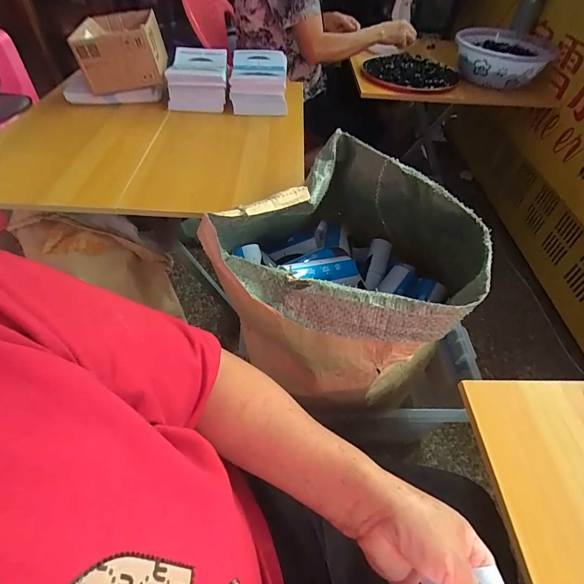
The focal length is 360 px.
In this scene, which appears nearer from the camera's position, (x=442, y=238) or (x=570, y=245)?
(x=442, y=238)

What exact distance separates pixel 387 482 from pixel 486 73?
1294 mm

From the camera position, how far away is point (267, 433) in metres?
0.28

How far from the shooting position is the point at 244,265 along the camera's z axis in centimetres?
39.4

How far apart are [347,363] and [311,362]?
0.04 meters

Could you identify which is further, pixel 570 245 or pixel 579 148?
pixel 570 245

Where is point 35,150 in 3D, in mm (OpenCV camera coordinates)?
(-699, -385, 973)

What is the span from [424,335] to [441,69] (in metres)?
1.17

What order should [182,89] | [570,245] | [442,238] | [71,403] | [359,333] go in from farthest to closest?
[570,245] > [182,89] > [442,238] > [359,333] > [71,403]

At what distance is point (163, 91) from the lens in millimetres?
787

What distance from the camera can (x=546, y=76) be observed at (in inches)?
45.11

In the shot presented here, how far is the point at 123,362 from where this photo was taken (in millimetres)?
203

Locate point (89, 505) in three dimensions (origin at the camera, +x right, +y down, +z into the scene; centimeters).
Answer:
(-8.2, 8.6, 14.4)

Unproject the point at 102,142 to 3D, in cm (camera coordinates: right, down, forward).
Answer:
(-46.8, -36.9, 88.2)

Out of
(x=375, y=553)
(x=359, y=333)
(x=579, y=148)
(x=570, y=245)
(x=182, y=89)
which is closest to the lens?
(x=375, y=553)

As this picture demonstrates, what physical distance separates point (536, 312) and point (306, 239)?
934 mm

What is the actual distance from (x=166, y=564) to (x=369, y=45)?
4.585 ft

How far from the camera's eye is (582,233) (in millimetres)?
1123

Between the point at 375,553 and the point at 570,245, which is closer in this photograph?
the point at 375,553

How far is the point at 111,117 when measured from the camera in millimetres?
822

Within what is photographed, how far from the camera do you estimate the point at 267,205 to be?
16.67 inches

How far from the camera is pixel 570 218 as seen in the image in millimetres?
1174

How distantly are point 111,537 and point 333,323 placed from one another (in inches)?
9.96
